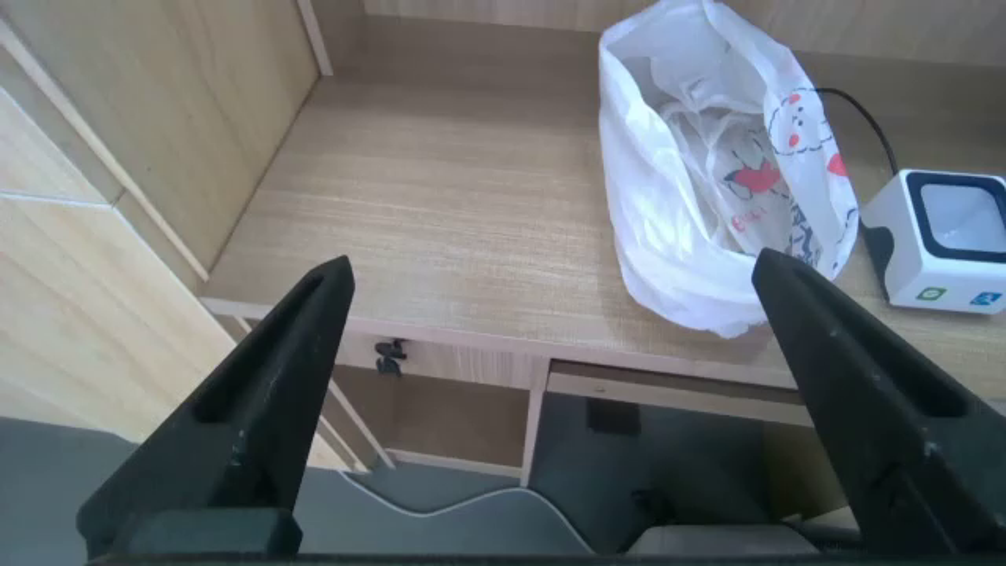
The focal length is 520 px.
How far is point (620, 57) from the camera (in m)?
0.518
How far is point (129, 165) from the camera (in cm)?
36.0
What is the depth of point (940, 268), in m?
0.413
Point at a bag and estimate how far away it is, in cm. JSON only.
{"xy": [690, 269], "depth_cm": 37.5}
